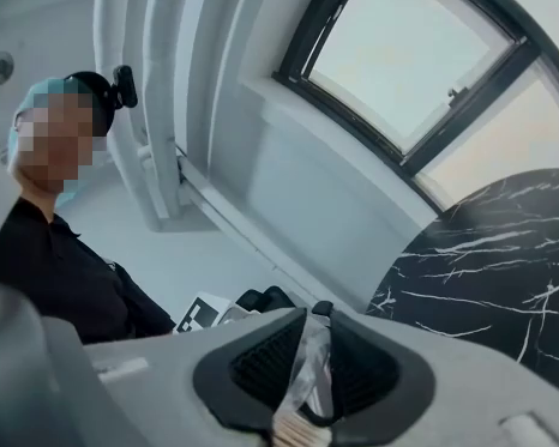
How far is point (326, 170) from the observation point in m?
0.744

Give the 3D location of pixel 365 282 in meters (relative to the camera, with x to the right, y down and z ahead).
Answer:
(0.522, 0.375, 1.015)

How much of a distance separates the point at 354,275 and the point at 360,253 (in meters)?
0.215

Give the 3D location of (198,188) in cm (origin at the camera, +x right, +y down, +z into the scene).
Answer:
(-51.7, -21.5, 113.5)

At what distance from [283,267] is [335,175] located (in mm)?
620

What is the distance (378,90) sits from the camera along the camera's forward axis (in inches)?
26.49

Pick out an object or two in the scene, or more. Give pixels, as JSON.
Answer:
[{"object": "lid", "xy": [312, 358]}]

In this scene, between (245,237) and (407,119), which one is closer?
(407,119)

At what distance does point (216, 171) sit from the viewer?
133.6cm

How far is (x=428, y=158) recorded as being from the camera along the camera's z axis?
0.650 metres

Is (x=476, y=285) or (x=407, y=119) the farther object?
(x=407, y=119)

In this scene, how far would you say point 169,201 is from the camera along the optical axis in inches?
51.53

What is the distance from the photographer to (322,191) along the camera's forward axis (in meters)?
0.824

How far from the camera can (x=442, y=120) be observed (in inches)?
21.15

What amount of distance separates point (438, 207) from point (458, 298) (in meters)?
0.660

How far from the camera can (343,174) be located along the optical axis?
0.692 metres

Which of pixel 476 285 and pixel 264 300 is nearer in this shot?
pixel 476 285

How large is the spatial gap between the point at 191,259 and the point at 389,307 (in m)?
1.350
